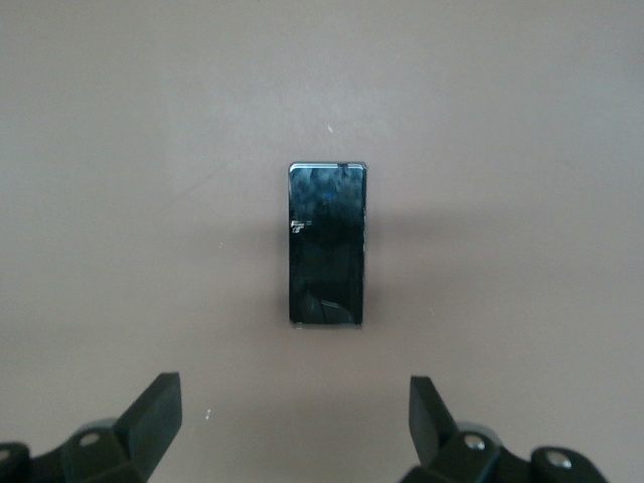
The real-world width of the phone at (327,191) is close to 6.8 cm.
The phone at (327,191) appears at a camera distance of 34.5 cm.
The longest visible dimension of the phone at (327,191) is 15.1 cm.
